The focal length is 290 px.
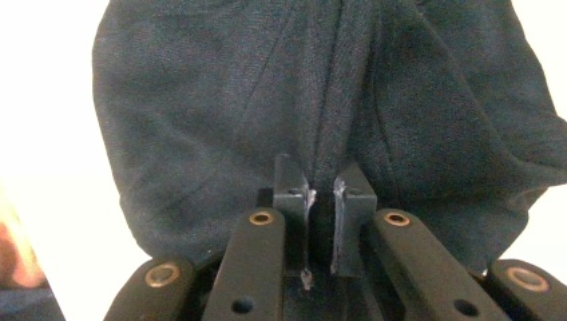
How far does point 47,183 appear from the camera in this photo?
201mm

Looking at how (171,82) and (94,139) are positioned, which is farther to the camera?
(94,139)

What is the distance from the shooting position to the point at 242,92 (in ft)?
0.488

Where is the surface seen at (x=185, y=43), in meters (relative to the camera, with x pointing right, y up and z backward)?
(-0.054, 0.064, -0.160)

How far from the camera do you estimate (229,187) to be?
15.1 cm

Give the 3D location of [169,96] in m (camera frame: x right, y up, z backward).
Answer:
(-0.064, 0.036, -0.163)

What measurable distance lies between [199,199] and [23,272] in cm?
23.8

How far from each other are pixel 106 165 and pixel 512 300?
0.715 feet

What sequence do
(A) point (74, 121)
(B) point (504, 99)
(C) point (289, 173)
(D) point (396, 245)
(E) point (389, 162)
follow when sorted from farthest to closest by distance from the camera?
(A) point (74, 121) > (B) point (504, 99) > (E) point (389, 162) > (C) point (289, 173) > (D) point (396, 245)

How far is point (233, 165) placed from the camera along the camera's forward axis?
0.152 metres

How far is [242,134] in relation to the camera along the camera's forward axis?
0.150 m

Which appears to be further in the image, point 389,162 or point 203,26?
point 203,26

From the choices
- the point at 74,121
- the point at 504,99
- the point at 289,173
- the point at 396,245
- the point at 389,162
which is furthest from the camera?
the point at 74,121

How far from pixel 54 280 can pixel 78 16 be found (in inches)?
7.23

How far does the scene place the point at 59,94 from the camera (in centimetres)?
19.3

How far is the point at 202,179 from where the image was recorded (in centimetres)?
15.7

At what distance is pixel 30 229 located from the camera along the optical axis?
0.673ft

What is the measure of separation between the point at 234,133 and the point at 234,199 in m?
0.035

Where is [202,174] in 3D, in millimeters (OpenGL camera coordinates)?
(-44, -8, -158)

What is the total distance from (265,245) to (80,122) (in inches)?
7.47

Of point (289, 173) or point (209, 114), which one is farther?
point (209, 114)

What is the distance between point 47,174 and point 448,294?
0.801 ft

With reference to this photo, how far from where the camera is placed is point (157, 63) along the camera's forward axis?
0.529 ft
